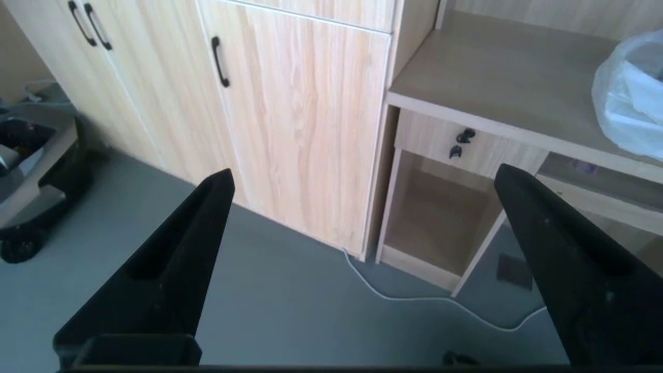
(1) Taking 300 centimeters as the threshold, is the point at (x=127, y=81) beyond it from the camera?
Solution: no
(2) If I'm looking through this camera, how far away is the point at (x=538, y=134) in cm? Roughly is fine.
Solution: 62
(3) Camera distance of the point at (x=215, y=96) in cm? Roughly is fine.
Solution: 92
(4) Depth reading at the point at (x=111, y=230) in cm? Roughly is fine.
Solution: 125
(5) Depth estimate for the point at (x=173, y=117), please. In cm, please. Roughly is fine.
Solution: 108
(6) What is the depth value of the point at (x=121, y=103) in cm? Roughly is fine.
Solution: 117
